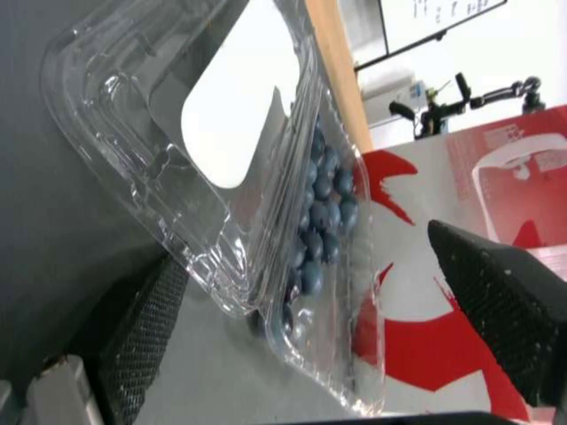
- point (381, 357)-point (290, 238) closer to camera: Point (290, 238)
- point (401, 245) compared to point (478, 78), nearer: Point (401, 245)
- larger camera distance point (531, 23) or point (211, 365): Point (531, 23)
